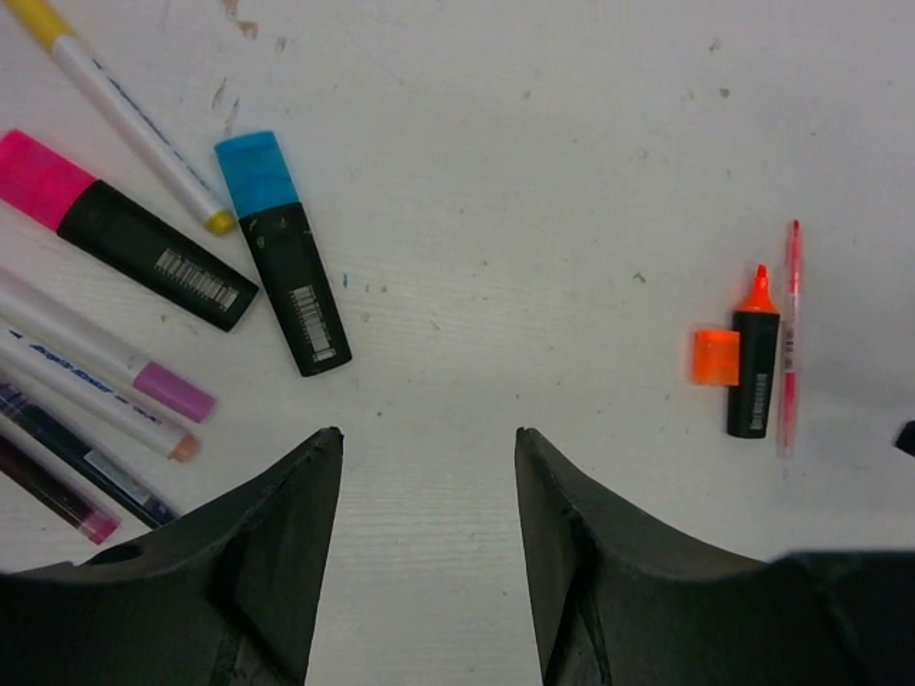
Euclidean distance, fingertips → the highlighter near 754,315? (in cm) My estimate: 24.0 cm.
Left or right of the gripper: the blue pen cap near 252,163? Left, judging by the image.
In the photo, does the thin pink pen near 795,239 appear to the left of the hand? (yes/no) No.
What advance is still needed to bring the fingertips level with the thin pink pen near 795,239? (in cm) Estimated 18.9 cm.
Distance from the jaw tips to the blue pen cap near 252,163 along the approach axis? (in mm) 130 mm more.
